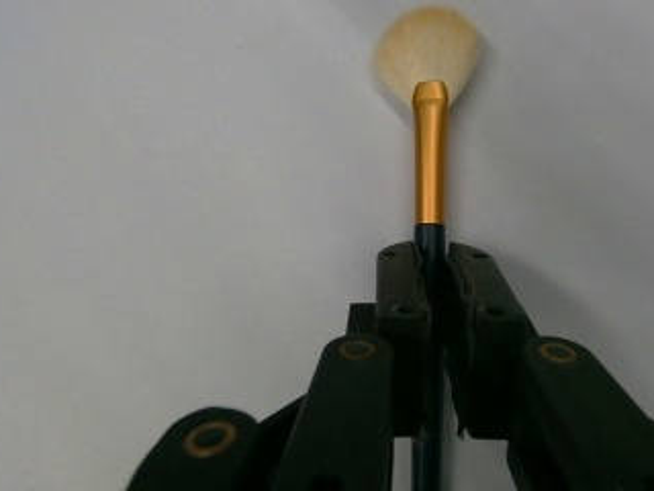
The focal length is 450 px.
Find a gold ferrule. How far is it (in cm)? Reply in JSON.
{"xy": [430, 93], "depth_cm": 8.9}
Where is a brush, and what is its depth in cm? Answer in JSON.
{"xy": [426, 54], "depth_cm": 9.0}
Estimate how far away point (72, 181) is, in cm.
12.6
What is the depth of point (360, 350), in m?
0.07
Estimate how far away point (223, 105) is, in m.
0.12
